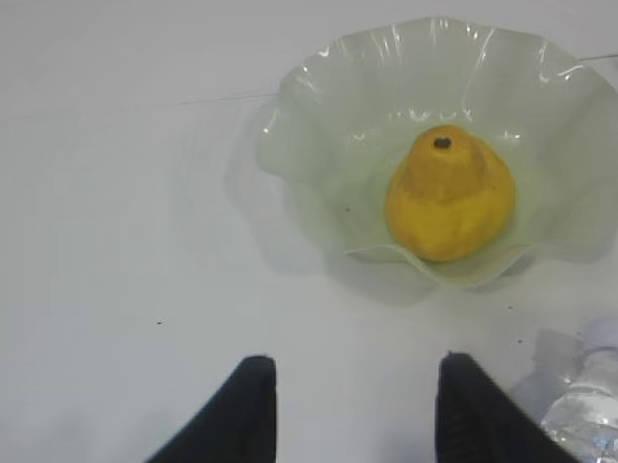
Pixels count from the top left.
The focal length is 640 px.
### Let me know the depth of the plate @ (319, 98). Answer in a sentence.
The plate @ (319, 98) is at a depth of 41.5 centimeters.

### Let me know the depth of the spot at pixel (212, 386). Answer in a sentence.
The spot at pixel (212, 386) is at a depth of 33.6 centimeters.

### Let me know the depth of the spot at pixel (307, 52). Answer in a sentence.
The spot at pixel (307, 52) is at a depth of 51.7 centimeters.

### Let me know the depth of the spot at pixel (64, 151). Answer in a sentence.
The spot at pixel (64, 151) is at a depth of 45.9 centimeters.

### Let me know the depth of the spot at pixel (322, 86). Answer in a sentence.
The spot at pixel (322, 86) is at a depth of 41.5 centimeters.

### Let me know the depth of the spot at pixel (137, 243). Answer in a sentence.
The spot at pixel (137, 243) is at a depth of 40.2 centimeters.

